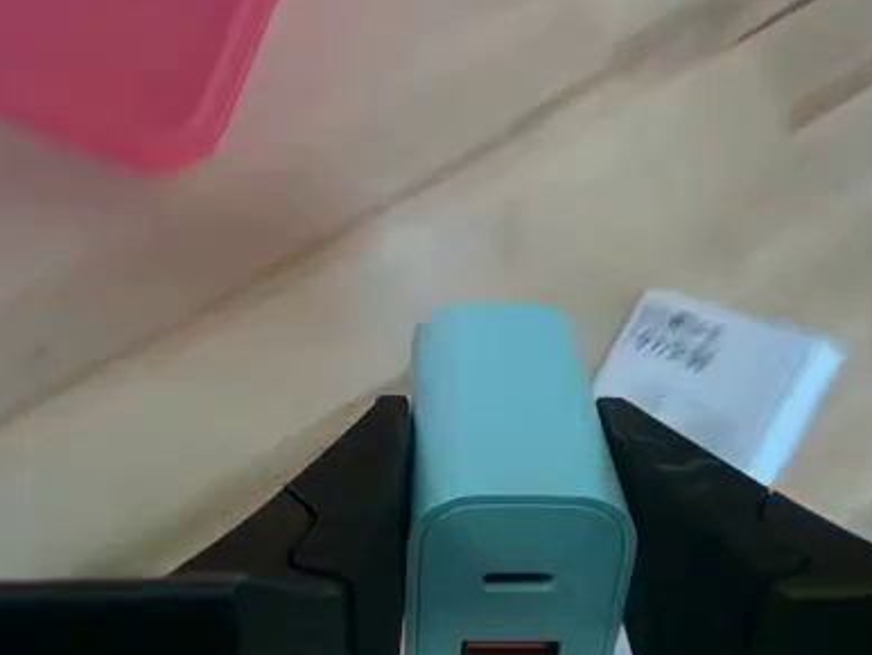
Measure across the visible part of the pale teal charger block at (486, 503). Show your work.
Actual size ≈ 2.3 cm
Endpoints: (411, 501), (626, 507)
Size in the image = √((626 − 411)² + (507 − 501)²) = 215 px
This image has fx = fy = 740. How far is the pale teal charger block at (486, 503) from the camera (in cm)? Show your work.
Distance from the camera = focal length × actual size ÷ size in the image = 740 × 2.3 ÷ 215 = 7.9 cm
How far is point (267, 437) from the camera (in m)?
0.255
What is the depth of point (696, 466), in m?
0.081
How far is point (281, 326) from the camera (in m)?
0.251
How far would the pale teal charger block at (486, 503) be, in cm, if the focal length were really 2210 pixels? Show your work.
Distance from the camera = focal length × actual size ÷ size in the image = 2210 × 2.3 ÷ 215 = 23.6 cm
